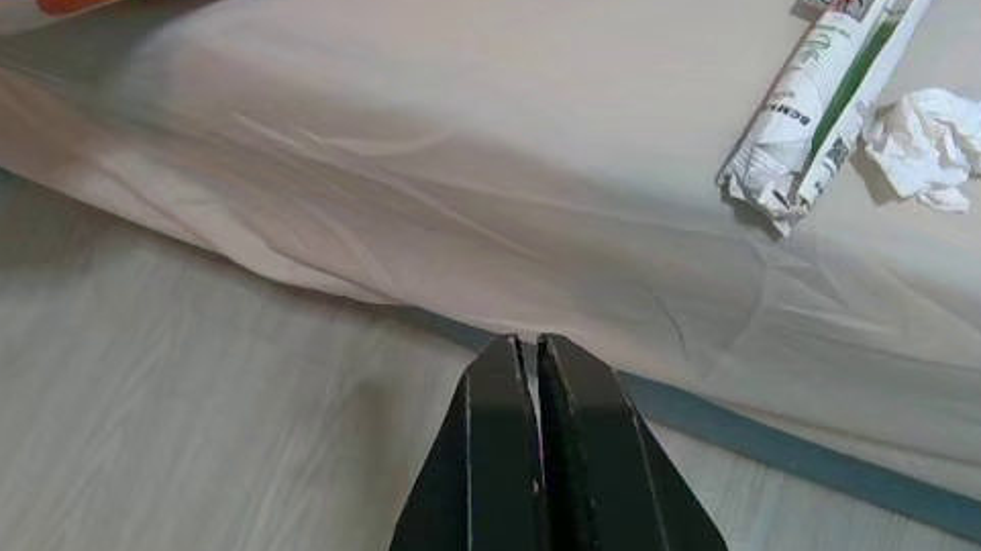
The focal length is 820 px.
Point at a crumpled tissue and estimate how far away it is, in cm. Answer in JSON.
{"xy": [943, 145], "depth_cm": 28.9}
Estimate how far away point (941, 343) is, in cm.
30.4
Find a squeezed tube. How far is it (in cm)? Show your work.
Position in the image: (835, 60)
Endpoints: (795, 46), (880, 91)
Size in the image = √((880 − 795)² + (91 − 46)²) = 96 px
Physical size ≈ 3.5 cm
Depth = focal length × physical size ÷ size in the image = 820 × 3.5 ÷ 96 = 29.9 cm
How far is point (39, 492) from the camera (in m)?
0.71
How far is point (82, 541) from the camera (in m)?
0.69
